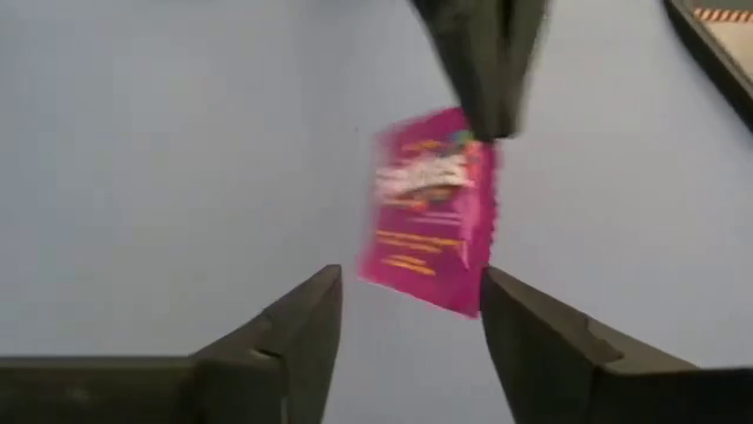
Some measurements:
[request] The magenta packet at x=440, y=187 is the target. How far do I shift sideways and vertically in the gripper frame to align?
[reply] right 9 millimetres and up 20 millimetres
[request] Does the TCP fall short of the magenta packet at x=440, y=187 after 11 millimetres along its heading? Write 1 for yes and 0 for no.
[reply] 1
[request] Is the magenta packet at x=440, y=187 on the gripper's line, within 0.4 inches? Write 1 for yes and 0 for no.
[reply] 0
